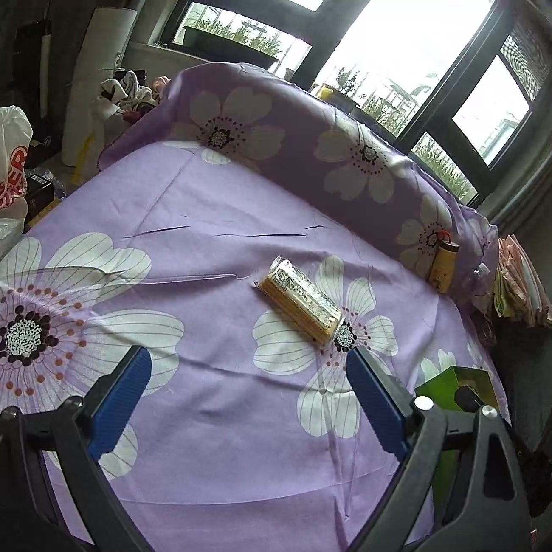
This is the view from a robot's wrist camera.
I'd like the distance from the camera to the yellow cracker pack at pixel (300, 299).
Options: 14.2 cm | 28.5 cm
28.5 cm

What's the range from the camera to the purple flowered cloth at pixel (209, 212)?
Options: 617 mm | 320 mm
320 mm

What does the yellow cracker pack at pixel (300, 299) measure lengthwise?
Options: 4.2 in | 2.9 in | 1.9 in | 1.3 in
4.2 in

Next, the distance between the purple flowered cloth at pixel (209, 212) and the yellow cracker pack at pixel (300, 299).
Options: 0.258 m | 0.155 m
0.155 m

